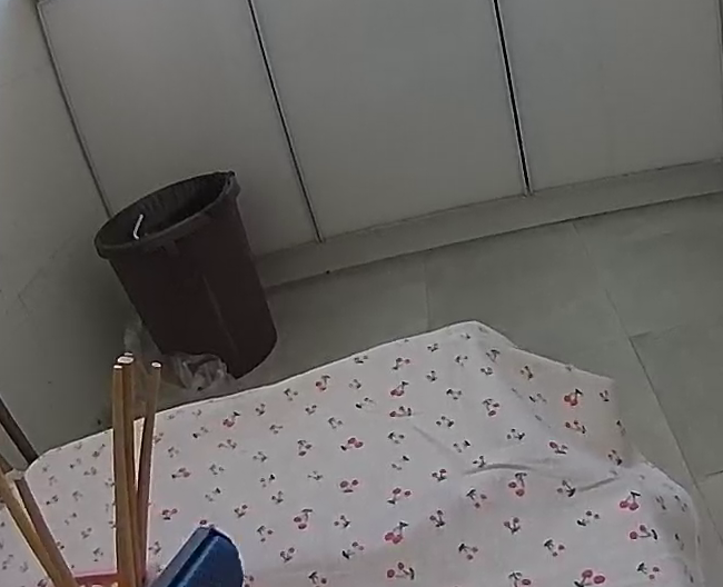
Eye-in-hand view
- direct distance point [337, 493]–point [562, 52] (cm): 92.7
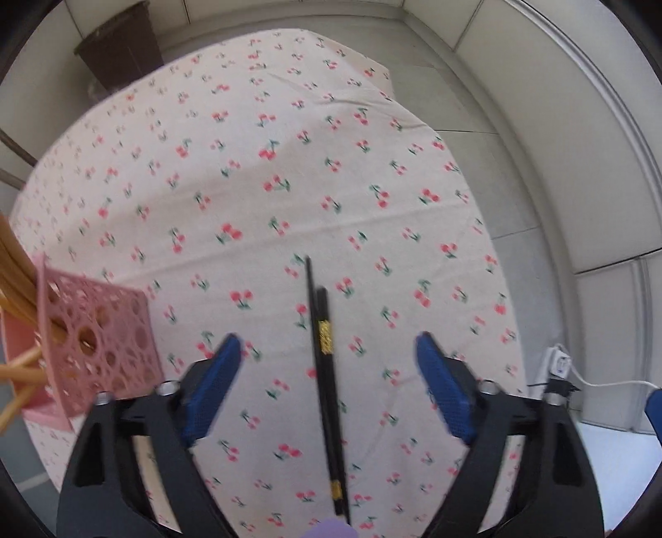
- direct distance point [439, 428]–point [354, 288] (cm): 12.8
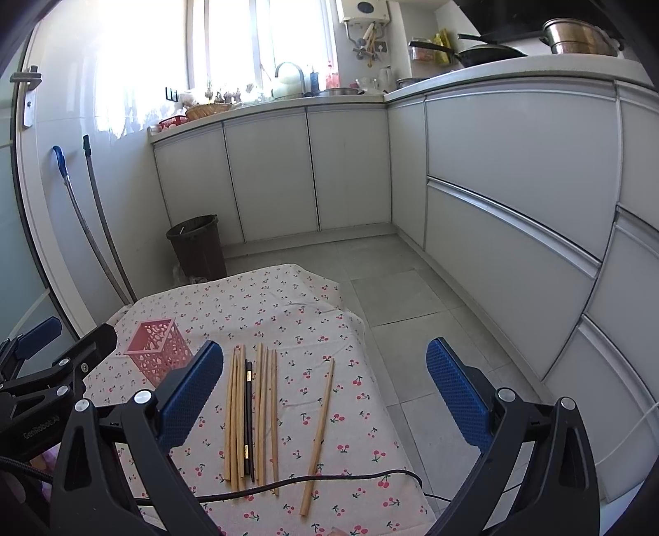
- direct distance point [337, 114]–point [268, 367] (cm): 114.5
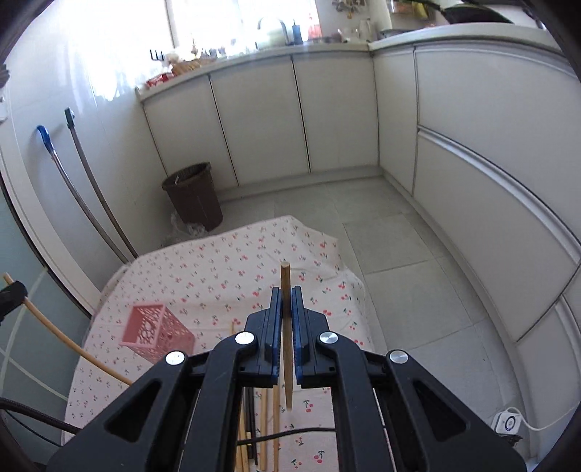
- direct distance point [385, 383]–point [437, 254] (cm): 84.3
